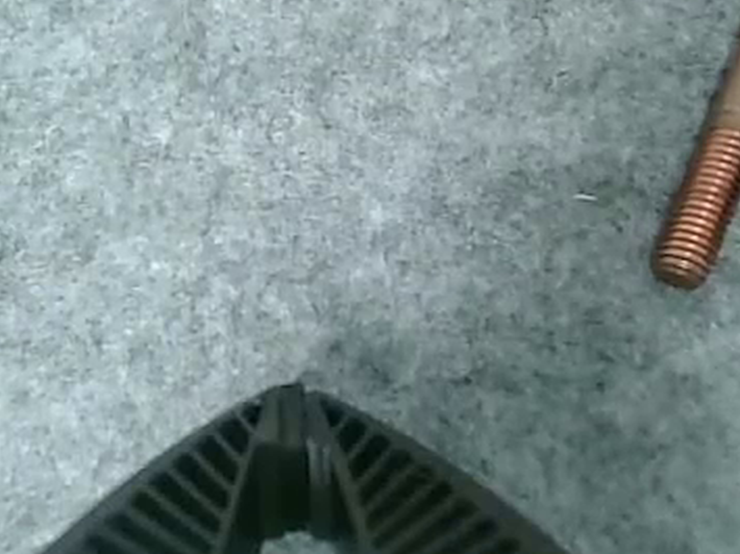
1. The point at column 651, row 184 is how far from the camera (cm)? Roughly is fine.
17 cm.
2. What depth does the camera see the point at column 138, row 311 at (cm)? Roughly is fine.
16 cm.
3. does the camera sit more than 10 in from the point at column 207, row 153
No.
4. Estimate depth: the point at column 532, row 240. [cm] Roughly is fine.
16 cm.
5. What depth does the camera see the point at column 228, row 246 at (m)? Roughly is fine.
0.16 m.
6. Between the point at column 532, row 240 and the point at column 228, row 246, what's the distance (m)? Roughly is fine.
0.05 m.
